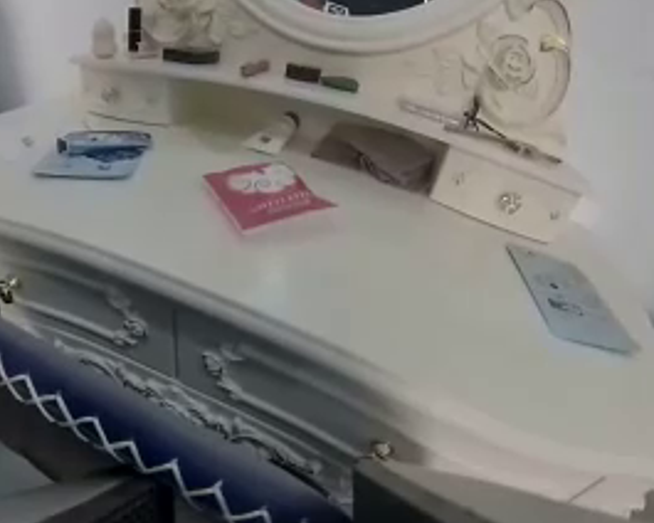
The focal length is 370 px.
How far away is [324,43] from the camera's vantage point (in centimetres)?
49.2

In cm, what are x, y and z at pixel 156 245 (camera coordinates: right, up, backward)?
(-13.4, 1.4, -27.4)

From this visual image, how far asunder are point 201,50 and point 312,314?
0.461 metres

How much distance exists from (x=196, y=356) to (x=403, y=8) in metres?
0.518

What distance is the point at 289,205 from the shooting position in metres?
0.330

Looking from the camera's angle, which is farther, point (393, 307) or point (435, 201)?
point (435, 201)

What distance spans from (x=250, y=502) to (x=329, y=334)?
160 mm

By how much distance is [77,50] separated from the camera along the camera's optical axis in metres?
0.565

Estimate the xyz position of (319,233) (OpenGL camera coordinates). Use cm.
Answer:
(-0.6, 2.6, -34.3)

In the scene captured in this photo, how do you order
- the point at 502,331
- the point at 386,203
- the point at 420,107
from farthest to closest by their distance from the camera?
the point at 420,107, the point at 386,203, the point at 502,331

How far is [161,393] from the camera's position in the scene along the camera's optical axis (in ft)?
1.164

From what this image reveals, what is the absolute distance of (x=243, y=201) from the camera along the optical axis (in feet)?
1.075

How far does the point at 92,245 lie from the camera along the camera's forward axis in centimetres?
25.6

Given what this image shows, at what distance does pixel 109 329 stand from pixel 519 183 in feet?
1.567

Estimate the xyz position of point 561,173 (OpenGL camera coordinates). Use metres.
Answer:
(0.285, 0.107, -0.425)

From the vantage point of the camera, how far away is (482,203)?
44.6 cm

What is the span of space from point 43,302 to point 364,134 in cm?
45.5

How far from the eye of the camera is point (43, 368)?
88 millimetres

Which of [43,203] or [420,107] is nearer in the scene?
[43,203]

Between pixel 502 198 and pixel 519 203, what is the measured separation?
0.071 feet

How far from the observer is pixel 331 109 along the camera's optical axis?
53.6cm

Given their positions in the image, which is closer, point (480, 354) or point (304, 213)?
point (480, 354)

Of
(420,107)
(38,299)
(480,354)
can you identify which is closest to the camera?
(480,354)
